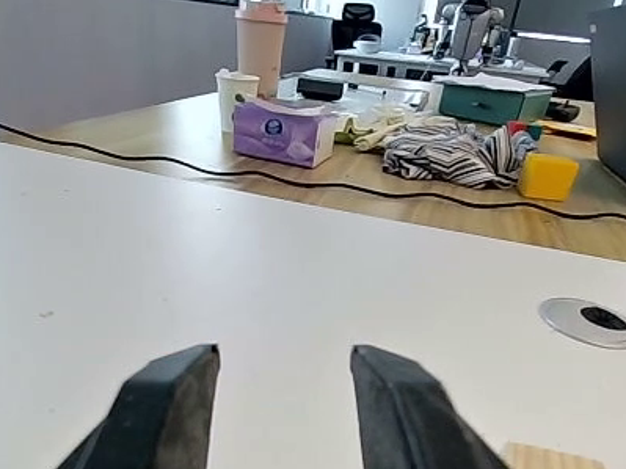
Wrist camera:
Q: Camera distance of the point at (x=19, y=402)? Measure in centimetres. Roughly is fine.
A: 20 centimetres.
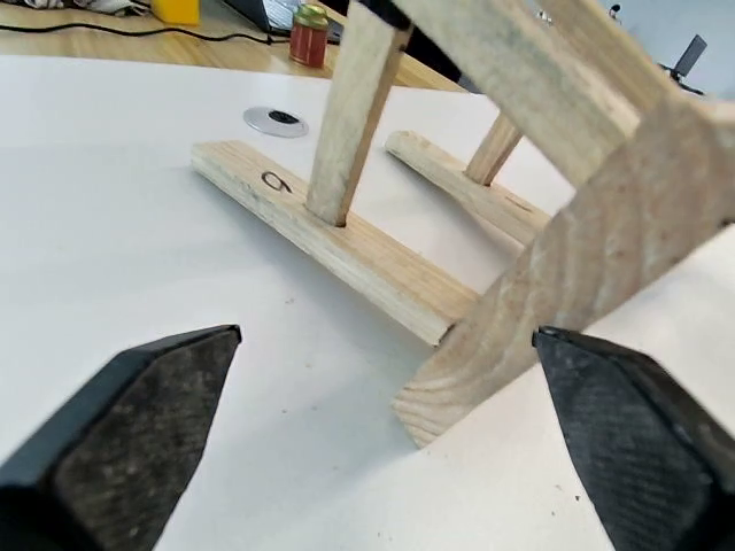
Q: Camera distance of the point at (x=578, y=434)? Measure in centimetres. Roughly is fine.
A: 8 centimetres.
